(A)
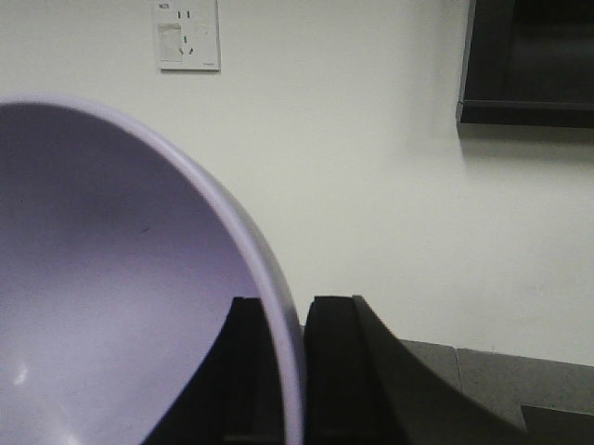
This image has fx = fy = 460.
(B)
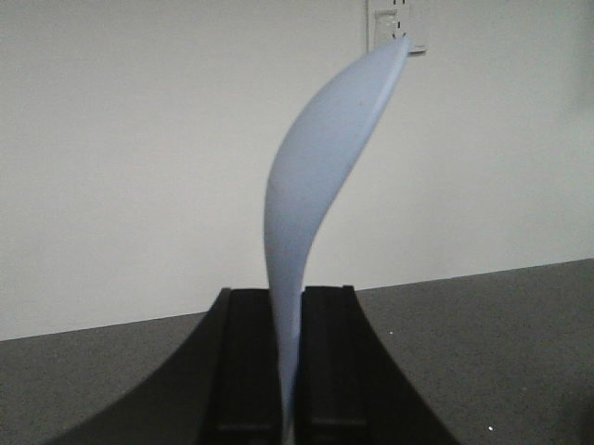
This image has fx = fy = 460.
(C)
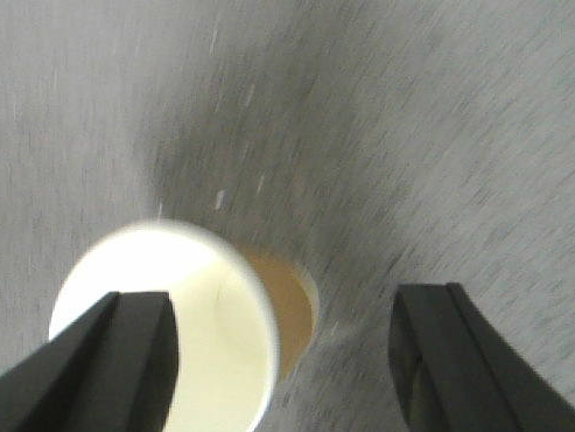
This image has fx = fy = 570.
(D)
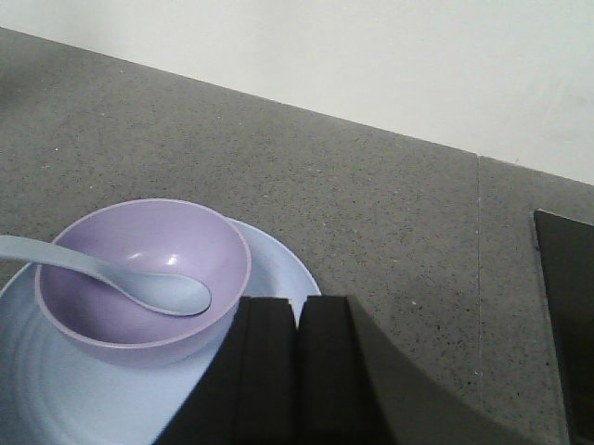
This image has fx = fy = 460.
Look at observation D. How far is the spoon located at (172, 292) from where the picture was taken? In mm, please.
I'd estimate 345 mm.
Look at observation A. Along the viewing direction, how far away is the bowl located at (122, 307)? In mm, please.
I'd say 155 mm.
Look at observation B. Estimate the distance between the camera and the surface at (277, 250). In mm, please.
Looks like 93 mm.
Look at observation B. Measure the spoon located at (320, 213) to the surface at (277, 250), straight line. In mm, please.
About 12 mm.
